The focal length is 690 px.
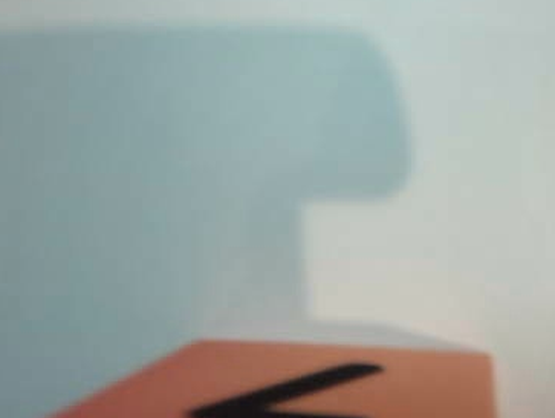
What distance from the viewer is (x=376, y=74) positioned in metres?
0.11

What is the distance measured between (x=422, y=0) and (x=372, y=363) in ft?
0.19

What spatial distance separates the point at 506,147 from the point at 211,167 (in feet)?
0.16

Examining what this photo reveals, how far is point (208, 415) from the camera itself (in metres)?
0.08

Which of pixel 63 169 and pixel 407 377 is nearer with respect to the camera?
pixel 407 377

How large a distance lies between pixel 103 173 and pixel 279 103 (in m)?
0.03

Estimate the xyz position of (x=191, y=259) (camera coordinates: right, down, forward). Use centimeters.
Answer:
(-1.5, 0.9, 12.2)

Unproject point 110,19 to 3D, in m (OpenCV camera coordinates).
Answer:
(-0.027, -0.032, 0.124)

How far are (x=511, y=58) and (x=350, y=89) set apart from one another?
2.6 centimetres

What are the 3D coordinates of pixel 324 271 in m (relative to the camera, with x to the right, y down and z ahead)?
(0.008, 0.010, 0.116)

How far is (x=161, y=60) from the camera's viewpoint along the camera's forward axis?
122mm

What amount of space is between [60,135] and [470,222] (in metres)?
0.07

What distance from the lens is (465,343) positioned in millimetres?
110

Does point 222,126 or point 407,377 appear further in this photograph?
point 222,126

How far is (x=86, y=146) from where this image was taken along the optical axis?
0.13m

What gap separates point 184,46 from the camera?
0.395 feet

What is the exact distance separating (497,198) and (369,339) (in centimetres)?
3.2

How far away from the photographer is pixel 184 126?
12.1 cm

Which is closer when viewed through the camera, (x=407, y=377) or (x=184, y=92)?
(x=407, y=377)

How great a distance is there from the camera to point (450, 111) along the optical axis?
4.28 inches

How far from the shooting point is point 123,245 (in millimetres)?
126
